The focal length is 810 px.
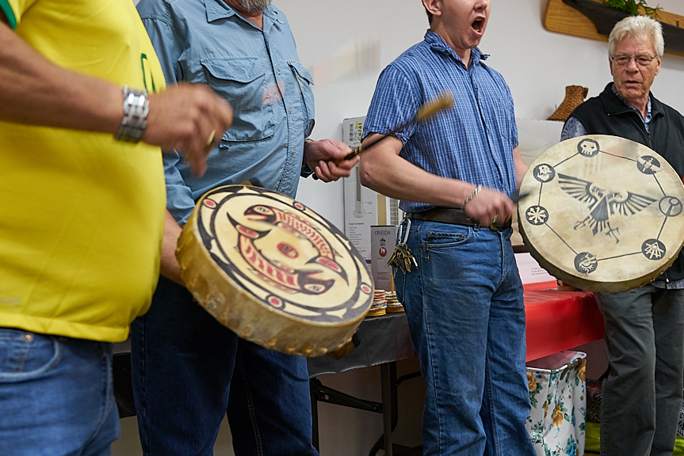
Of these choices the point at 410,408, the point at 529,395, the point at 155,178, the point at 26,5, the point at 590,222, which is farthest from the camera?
the point at 410,408

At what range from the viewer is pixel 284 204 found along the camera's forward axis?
1404mm

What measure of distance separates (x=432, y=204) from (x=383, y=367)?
98 centimetres

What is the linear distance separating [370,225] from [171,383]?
1712 mm

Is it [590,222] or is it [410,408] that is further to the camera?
[410,408]

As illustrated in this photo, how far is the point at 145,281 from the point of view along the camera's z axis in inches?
40.5

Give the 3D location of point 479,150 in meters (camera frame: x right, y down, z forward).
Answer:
(0.36, -0.20, 2.10)

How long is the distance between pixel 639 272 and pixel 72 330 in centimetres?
137

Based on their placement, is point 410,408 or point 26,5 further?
point 410,408

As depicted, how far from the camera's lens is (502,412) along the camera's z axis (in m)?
2.19

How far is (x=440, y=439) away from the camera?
207 cm

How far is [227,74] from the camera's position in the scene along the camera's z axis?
5.38 ft

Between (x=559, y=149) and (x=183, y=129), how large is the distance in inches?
58.5

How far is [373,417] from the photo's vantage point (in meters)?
3.36

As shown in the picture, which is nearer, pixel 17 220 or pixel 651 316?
pixel 17 220

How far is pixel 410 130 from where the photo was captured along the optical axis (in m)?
2.09

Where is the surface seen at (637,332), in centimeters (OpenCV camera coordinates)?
(96, 34, 259)

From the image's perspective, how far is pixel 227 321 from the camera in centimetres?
113

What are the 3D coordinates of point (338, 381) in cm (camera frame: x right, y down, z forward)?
(-1, 59, 319)

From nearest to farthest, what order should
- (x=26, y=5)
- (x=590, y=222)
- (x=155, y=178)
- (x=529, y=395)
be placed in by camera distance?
(x=26, y=5)
(x=155, y=178)
(x=590, y=222)
(x=529, y=395)

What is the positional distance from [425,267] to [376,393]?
4.54 feet

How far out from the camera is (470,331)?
6.64ft

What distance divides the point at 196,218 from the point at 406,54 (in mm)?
1143
